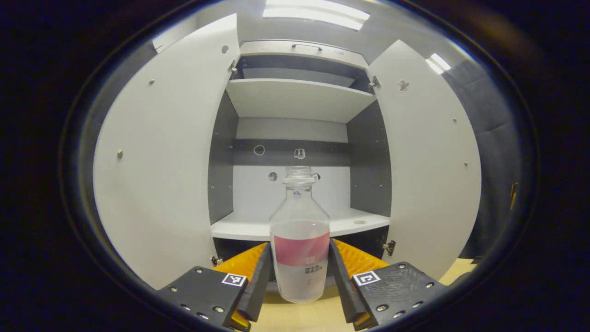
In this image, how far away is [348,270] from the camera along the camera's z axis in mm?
78

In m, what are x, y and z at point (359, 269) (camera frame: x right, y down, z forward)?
(0.048, 0.086, 0.076)

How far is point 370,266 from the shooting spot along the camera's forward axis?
3.06 inches

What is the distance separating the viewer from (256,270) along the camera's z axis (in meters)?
0.09

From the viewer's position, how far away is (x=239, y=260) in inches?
3.75

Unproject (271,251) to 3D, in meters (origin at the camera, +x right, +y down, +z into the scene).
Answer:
(-0.023, 0.092, 0.122)

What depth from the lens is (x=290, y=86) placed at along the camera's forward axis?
214 mm

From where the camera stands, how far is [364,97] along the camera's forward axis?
219 millimetres

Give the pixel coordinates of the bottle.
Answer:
(300, 240)

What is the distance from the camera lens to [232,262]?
91 millimetres

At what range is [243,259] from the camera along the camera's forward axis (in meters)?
0.10
